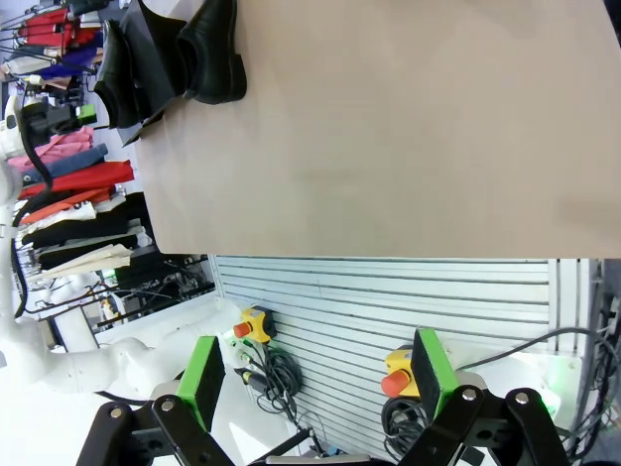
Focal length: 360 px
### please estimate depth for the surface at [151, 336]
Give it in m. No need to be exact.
1.26 meters

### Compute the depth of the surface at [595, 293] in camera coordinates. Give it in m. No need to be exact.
0.37 meters

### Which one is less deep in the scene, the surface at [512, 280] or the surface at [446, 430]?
the surface at [446, 430]

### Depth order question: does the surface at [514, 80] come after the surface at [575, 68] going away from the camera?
yes

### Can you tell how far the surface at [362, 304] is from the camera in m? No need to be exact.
0.69 meters

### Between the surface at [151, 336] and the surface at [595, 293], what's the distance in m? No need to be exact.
1.37 meters

